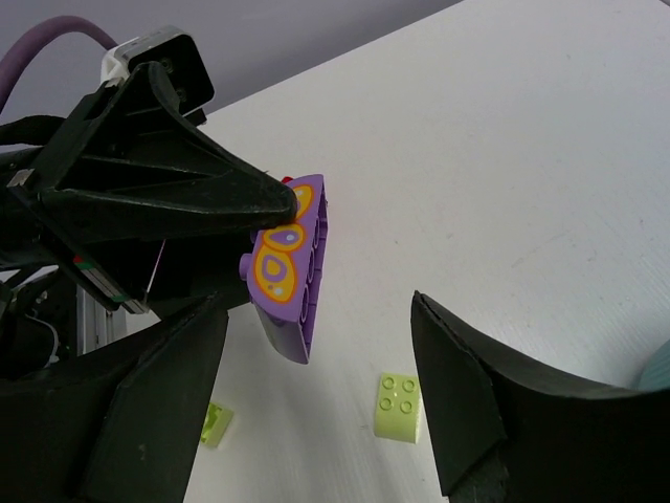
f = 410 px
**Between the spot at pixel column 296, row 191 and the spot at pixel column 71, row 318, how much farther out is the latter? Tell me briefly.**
Around 11.2 inches deeper.

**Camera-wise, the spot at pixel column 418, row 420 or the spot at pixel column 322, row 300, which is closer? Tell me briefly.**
It's the spot at pixel column 418, row 420.

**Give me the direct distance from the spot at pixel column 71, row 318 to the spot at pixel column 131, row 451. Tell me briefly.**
I'd say 17.0 inches.

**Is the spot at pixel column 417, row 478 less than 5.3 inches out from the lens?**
No

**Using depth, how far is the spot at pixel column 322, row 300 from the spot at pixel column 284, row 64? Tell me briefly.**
The distance is about 14.8 inches.

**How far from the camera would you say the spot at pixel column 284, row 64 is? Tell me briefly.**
Close to 23.1 inches.

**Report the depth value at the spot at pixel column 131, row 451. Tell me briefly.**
Maybe 3.2 inches.

